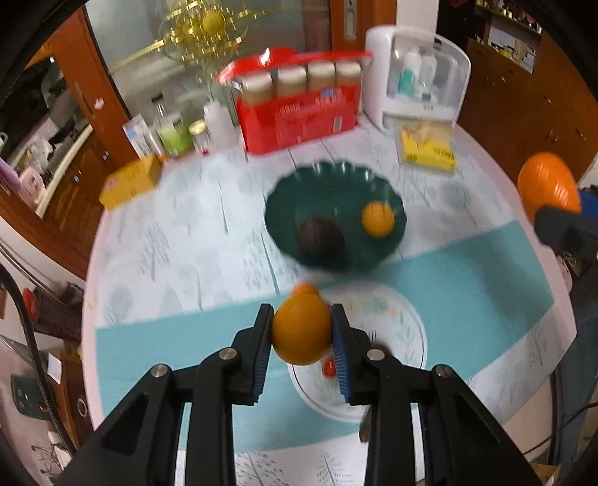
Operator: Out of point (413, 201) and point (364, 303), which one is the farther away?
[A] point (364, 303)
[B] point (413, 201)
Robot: [B] point (413, 201)
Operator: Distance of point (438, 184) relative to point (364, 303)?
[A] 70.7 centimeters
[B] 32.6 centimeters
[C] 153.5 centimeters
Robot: [B] 32.6 centimeters
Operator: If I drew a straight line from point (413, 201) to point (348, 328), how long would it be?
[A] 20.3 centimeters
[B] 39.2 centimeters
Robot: [B] 39.2 centimeters
